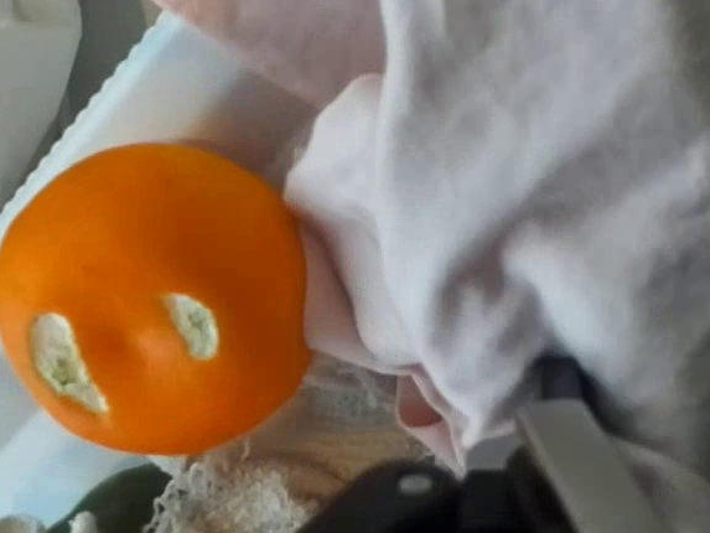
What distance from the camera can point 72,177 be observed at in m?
0.225

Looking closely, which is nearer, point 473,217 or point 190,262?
point 473,217

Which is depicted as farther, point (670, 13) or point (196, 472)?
point (196, 472)

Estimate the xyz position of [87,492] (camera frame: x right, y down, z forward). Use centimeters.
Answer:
(-7.7, 6.7, 28.1)

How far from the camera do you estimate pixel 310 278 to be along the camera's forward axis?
0.221 m

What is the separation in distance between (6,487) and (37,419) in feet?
0.098

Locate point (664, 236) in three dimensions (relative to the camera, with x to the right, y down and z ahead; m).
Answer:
(0.047, -0.005, 0.134)

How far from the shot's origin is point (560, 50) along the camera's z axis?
142 mm

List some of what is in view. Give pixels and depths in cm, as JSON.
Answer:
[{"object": "crumpled pale pink cloth", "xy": [556, 153], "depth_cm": 14.2}]

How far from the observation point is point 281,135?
245 mm

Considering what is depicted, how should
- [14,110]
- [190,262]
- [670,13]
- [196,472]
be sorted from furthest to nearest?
[14,110] > [196,472] > [190,262] > [670,13]

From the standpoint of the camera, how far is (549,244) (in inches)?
5.67

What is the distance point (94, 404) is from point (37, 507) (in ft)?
0.354

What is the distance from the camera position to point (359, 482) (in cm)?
11.8

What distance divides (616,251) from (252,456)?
0.152m

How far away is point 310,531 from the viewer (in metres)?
0.107

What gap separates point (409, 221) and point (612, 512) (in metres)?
0.069

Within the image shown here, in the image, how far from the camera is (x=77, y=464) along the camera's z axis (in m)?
0.299
